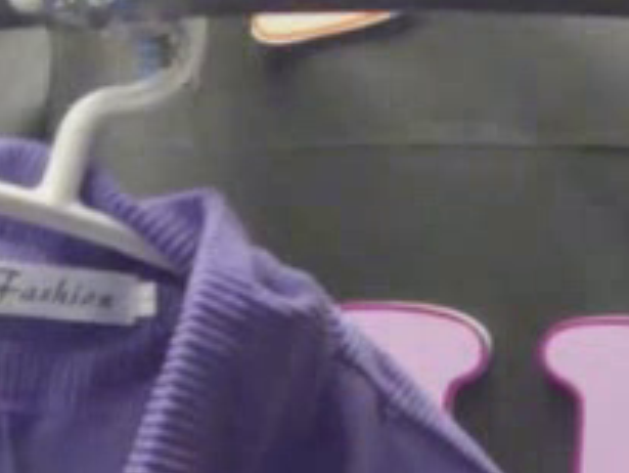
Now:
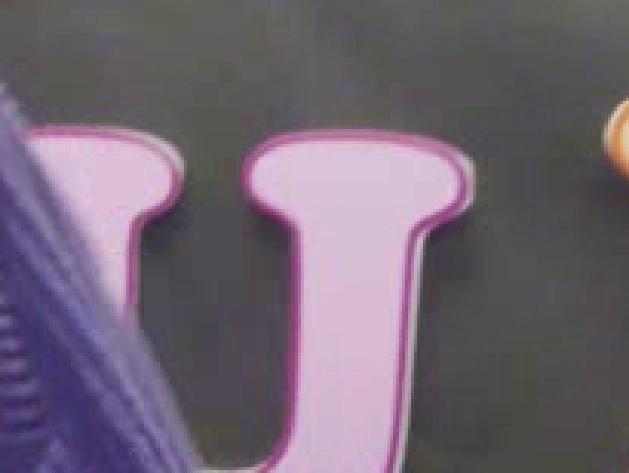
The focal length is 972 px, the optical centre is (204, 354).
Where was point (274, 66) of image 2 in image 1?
[565, 257]
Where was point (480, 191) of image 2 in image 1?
out of view
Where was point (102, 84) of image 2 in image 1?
[425, 267]
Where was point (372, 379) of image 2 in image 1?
out of view
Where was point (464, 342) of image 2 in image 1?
out of view
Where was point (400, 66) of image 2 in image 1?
out of view
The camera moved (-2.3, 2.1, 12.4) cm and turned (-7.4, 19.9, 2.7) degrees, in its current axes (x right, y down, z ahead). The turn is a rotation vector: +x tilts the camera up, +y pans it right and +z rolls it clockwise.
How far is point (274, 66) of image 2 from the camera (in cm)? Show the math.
In image 1: (565, 257)
Lens distortion: too large to triangulate
Estimated depth ≈ 54.0 cm
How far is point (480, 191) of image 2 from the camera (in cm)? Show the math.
In image 1: out of view, so can't triangulate
Estimated depth ≈ 50.8 cm
